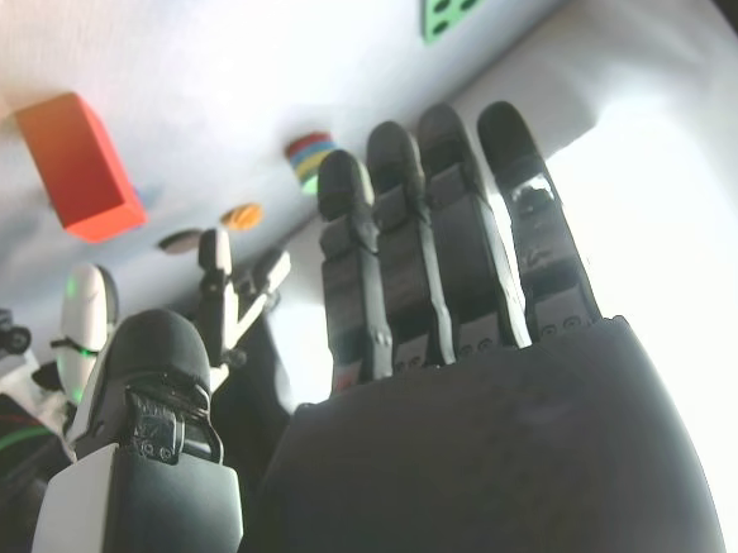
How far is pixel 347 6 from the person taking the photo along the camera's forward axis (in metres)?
0.23

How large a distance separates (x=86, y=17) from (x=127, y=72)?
3.6 cm

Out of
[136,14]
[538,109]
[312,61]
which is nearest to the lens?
[136,14]

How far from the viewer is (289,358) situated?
67.9 cm

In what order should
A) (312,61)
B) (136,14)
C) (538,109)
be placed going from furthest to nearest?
(538,109), (312,61), (136,14)

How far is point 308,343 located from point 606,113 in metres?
0.50

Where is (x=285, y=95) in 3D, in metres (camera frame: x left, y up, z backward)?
(0.054, 0.118, -0.286)

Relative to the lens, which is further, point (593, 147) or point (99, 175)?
point (593, 147)

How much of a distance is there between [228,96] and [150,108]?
4.4 centimetres

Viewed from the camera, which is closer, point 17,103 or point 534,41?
point 17,103

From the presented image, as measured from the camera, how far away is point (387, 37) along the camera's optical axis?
0.28m

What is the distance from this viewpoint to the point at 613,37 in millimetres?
312

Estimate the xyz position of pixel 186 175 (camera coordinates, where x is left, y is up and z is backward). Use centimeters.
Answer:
(13.4, 7.4, -32.3)

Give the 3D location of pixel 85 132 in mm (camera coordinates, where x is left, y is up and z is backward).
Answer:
(126, 64, -198)

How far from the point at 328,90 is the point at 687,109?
0.850 ft

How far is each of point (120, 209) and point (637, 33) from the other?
35.3 centimetres

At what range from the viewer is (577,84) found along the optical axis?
34.1cm

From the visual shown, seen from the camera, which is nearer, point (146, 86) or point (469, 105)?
point (146, 86)

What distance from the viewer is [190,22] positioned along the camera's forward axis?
19.9 centimetres

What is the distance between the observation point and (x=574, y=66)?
33.9 cm

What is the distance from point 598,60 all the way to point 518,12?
2.91 inches

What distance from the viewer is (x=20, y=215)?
273mm

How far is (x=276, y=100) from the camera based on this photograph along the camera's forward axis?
28.6 cm
